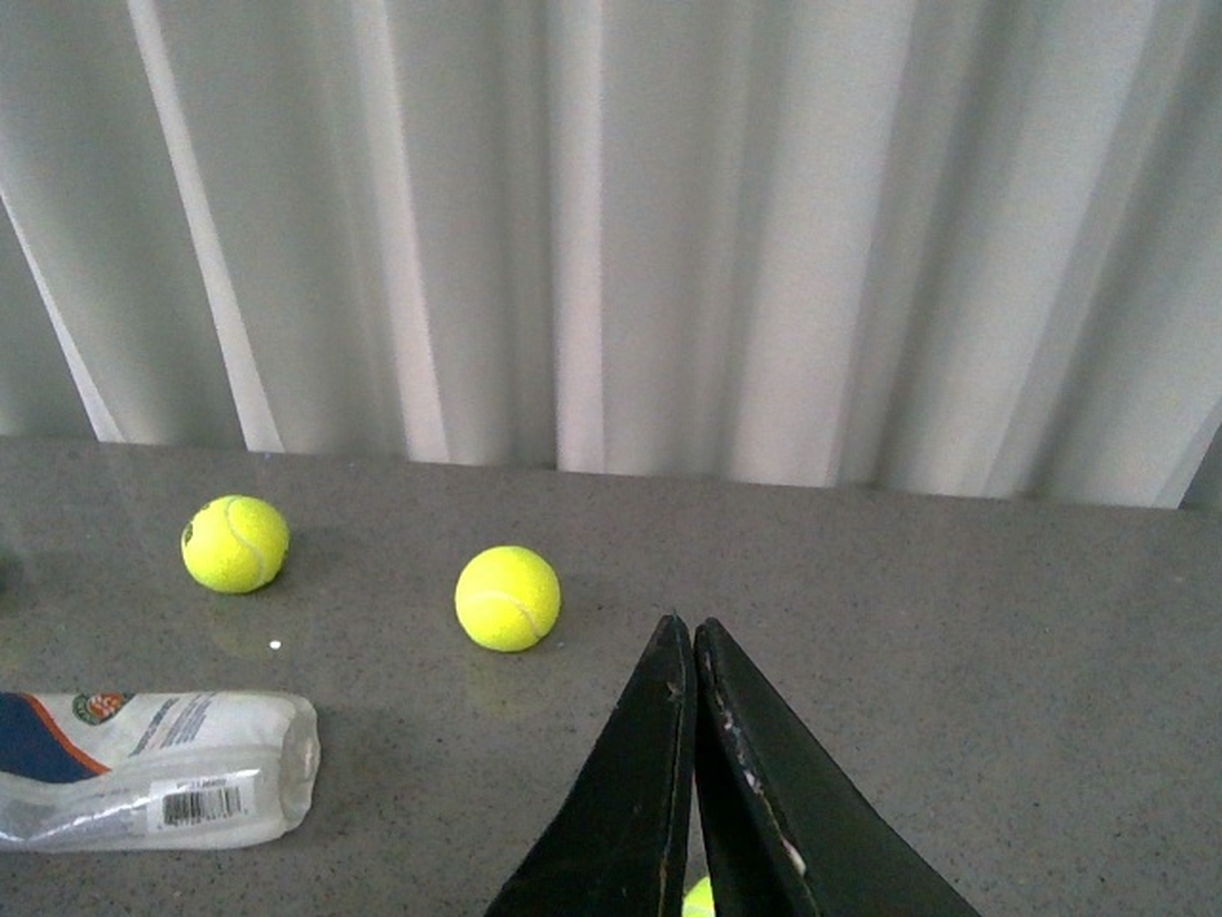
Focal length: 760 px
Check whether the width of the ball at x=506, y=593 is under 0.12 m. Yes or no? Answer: yes
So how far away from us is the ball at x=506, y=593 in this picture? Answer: 474 mm
